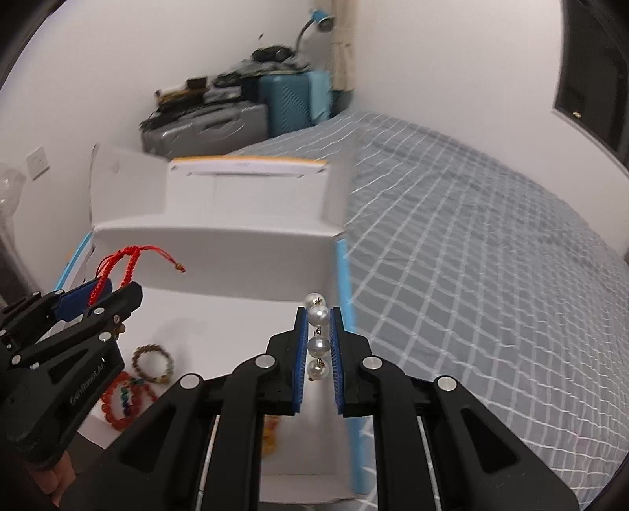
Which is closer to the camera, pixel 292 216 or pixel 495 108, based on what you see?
pixel 292 216

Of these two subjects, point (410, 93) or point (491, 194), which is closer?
point (491, 194)

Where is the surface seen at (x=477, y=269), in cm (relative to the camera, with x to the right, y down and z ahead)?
(32.0, 2.7, 42.3)

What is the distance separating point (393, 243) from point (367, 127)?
71.0cm

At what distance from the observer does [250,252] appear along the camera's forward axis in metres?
0.259

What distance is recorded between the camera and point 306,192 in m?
0.456

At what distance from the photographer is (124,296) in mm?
114

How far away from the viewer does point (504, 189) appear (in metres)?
0.696

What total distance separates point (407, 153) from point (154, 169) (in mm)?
800

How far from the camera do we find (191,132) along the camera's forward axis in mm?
599

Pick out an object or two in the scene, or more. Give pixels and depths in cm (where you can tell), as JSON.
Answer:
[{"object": "grey checked cover", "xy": [472, 256], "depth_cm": 45.4}, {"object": "pearl bracelet", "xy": [319, 346]}]

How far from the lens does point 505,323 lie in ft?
1.057

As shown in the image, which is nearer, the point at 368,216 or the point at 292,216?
the point at 292,216

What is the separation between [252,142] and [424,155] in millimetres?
652

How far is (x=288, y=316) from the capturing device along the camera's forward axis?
12.09 inches

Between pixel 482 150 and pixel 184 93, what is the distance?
1.239 meters

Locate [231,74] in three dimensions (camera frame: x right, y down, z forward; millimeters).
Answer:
(-363, -728, 721)

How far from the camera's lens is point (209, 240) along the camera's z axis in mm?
246
